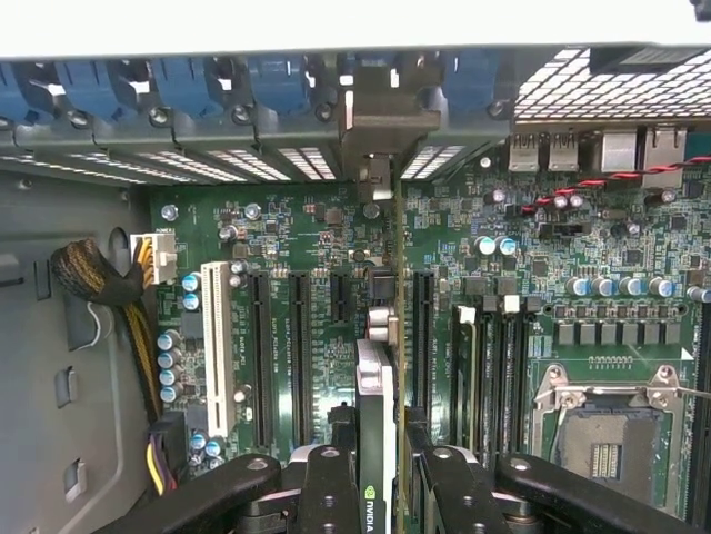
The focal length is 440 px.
- Measure the straight-line distance from the spot at pixel (144, 170) to the green motherboard at pixel (290, 223). Measure in centimetres.
- about 7 centimeters
- What's the camera depth reading for the green motherboard at pixel (290, 223)? Measure in centimetres.
- about 22 centimeters
- Camera-wise, the spot at pixel (297, 263) or the spot at pixel (562, 42), which is closer?
- the spot at pixel (562, 42)
- Estimate how far the spot at pixel (297, 263) lies from the spot at pixel (646, 435) in the physical scene. Measure in centimetres.
- about 20 centimeters
- What's the depth to the spot at pixel (646, 435)? Measure in centimetres.
- about 22 centimeters
- Compute the norm of the vector from the spot at pixel (471, 220) to the spot at pixel (562, 42). Measure in centimetres.
- about 15 centimeters
- what is distance of the spot at pixel (230, 59) to the camera
Measure in centimetres.
- about 10 centimeters
- the depth at the spot at pixel (266, 85)? Measure in centimetres.
- about 9 centimeters
